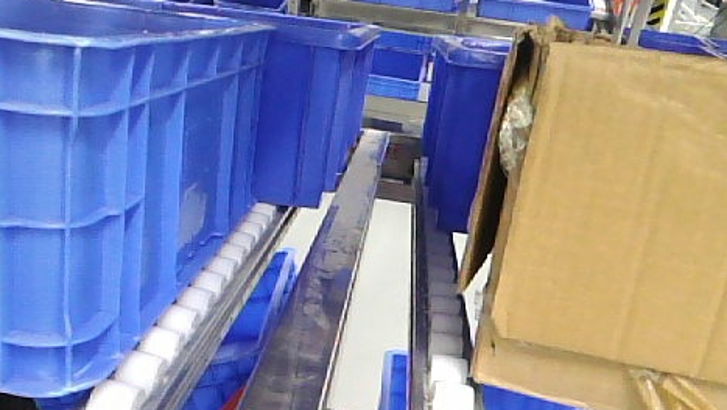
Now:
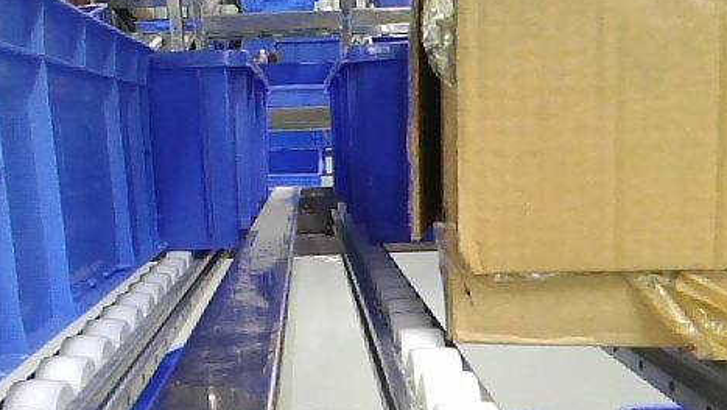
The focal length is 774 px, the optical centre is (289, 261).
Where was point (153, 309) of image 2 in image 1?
[236, 274]
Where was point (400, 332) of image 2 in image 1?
[433, 356]
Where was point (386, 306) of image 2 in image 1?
[431, 317]
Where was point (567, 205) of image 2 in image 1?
[588, 301]
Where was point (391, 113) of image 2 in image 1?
[482, 117]
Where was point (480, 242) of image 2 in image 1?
[510, 313]
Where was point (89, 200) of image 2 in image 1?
[199, 184]
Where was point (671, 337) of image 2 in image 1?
out of view
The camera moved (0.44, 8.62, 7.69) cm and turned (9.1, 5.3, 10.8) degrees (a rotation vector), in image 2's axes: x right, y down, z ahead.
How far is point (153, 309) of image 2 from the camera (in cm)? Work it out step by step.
In image 1: (236, 274)
Lens distortion: small
With the camera's turn undone = (236, 274) rotated by (-9.1, -5.3, -10.8) degrees = (177, 415)
Shift in y = 415 - 309 = 106 px
Pixels from centre = 415 - 261 = 154 px
Depth = (focal length * move down - pixels from centre * move ahead) / shift = (774 * 8.62 - 154 * 7.69) / 106 = (6671.88 - 1184.26) / 106 = 5487.62 / 106 = 51.8 cm
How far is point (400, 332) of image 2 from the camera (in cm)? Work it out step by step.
In image 1: (433, 356)
Lens distortion: small
With the camera's turn undone = (433, 356) rotated by (-9.1, -5.3, -10.8) degrees = (391, 459)
Shift in y = 459 - 332 = 127 px
Pixels from centre = 459 - 261 = 198 px
Depth = (focal length * move down - pixels from centre * move ahead) / shift = (774 * 8.62 - 198 * 7.69) / 127 = (6671.88 - 1522.62) / 127 = 5149.26 / 127 = 40.5 cm
